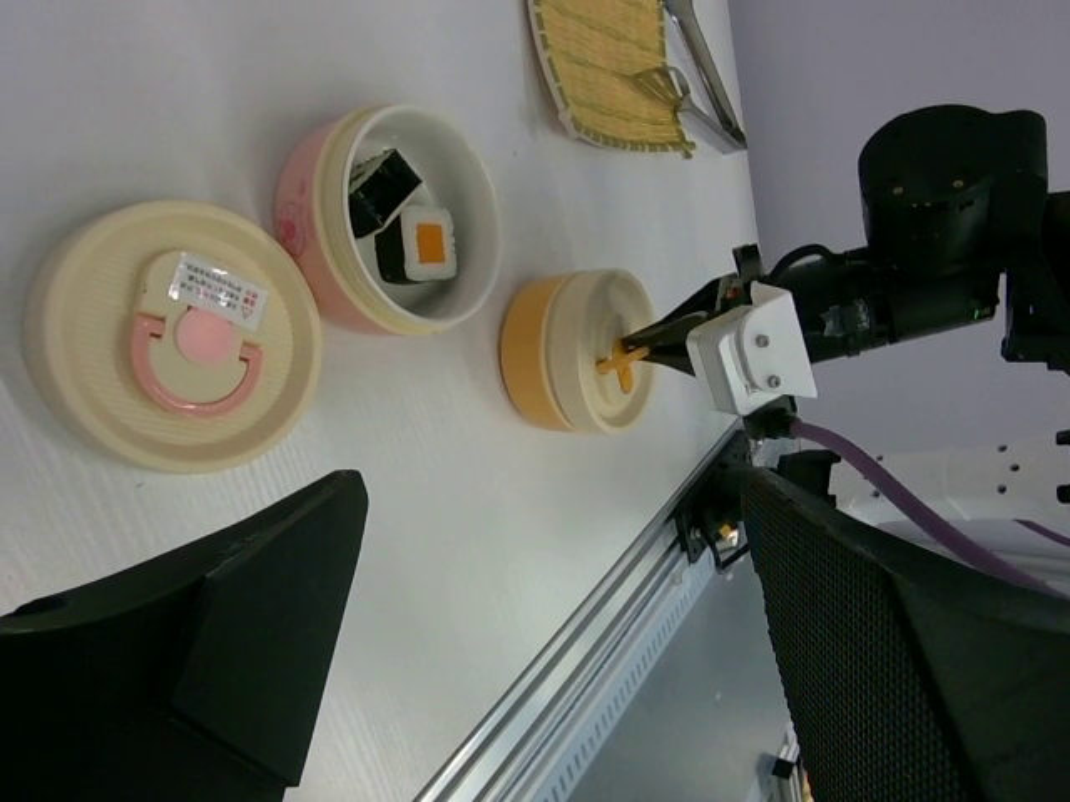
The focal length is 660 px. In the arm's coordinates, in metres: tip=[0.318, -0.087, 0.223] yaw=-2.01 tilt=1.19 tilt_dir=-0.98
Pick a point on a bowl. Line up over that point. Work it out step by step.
Bowl: pixel (340, 266)
Where the gripper would land: (186, 465)
Error right in the picture ≈ 0.053 m
Error up in the picture ≈ 0.089 m
Picture right, in the arm's axes = (cos(yaw), sin(yaw)) = (cos(-2.01), sin(-2.01)) = (-0.425, -0.905)
Picture up, in the arm's axes = (-sin(yaw), cos(yaw)) = (0.905, -0.425)
Move = error right × picture right + error up × picture up = 0.053 × (-0.425, -0.905) + 0.089 × (0.905, -0.425) = (0.058, -0.086) m
Target = tip + move = (0.318, -0.087) + (0.058, -0.086) = (0.376, -0.173) m
Distance to move = √(0.058² + (-0.086)²) = 0.104 m
Lined up before moving (within 0.02 m)? 0.104 ≥ 0.02, so no
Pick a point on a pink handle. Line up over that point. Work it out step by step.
Pink handle: pixel (146, 326)
Where the gripper would land: (186, 465)
Error right in the picture ≈ -0.017 m
Error up in the picture ≈ 0.056 m
Picture right, in the arm's axes = (cos(yaw), sin(yaw)) = (cos(-2.01), sin(-2.01)) = (-0.425, -0.905)
Picture up, in the arm's axes = (-sin(yaw), cos(yaw)) = (0.905, -0.425)
Move = error right × picture right + error up × picture up = -0.017 × (-0.425, -0.905) + 0.056 × (0.905, -0.425) = (0.058, -0.008) m
Target = tip + move = (0.318, -0.087) + (0.058, -0.008) = (0.376, -0.095) m
Distance to move = √(0.058² + (-0.008)²) = 0.059 m
Lined up before moving (within 0.02 m)? 0.059 ≥ 0.02, so no
